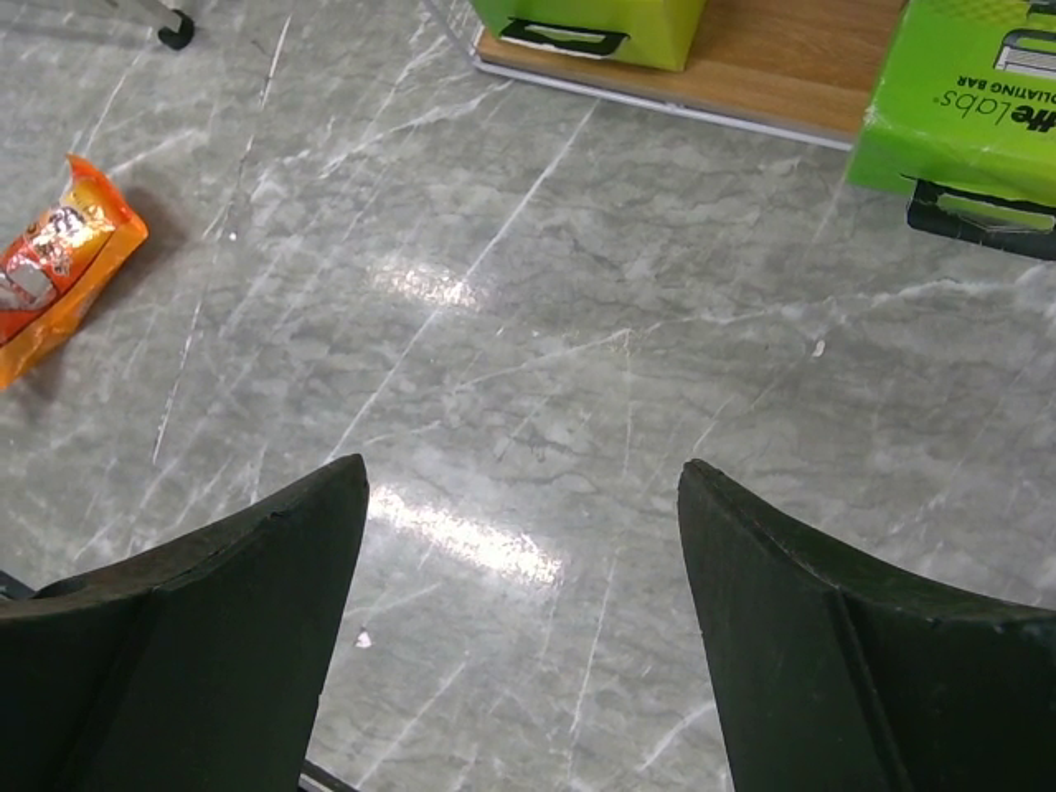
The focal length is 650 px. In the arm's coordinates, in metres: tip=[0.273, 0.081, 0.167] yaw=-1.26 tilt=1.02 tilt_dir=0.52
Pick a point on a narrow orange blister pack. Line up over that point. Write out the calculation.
Narrow orange blister pack: pixel (56, 268)
Going straight down, the gripper lands at: (644, 468)
Gap right in the image ≈ -0.343 m
Gap up in the image ≈ 0.117 m
Image right, in the arm's axes = (cos(yaw), sin(yaw)) = (cos(-1.26), sin(-1.26)) = (0.306, -0.952)
Image up, in the arm's axes = (-sin(yaw), cos(yaw)) = (0.952, 0.306)
Move = gap right × image right + gap up × image up = -0.343 × (0.306, -0.952) + 0.117 × (0.952, 0.306) = (0.006, 0.362) m
Target = tip + move = (0.273, 0.081) + (0.006, 0.362) = (0.279, 0.443) m
Distance to move = √(0.006² + 0.362²) = 0.362 m
Lined up already (within 0.02 m)? 0.362 ≥ 0.02, so no
